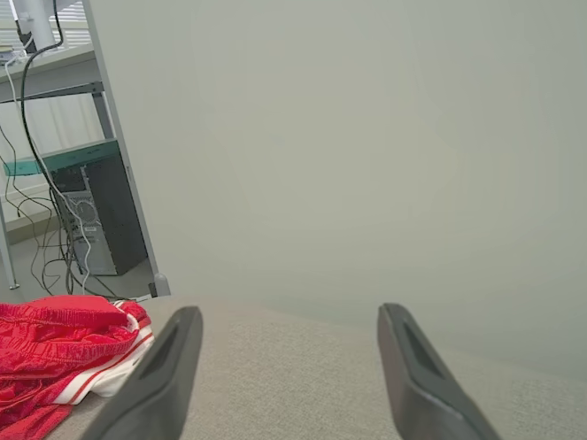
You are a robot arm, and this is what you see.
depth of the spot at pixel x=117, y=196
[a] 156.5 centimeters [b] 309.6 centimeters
[a] 156.5 centimeters
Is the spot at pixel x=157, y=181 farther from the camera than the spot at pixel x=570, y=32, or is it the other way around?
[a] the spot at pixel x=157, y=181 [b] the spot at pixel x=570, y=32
[a] the spot at pixel x=157, y=181
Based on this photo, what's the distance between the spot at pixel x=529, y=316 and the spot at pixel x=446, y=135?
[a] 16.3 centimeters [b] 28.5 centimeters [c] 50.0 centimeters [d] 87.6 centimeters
[b] 28.5 centimeters
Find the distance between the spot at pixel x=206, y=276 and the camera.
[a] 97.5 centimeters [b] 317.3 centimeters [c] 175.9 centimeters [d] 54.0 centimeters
[a] 97.5 centimeters
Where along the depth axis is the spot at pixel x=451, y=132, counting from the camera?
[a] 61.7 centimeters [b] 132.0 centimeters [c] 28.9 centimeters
[a] 61.7 centimeters
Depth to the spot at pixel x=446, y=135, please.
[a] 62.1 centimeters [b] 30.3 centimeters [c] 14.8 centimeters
[a] 62.1 centimeters
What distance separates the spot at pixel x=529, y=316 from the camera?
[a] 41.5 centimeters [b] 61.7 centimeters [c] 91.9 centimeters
[b] 61.7 centimeters
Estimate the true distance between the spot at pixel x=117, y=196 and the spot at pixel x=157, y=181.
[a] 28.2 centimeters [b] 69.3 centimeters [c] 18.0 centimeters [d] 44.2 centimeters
[b] 69.3 centimeters
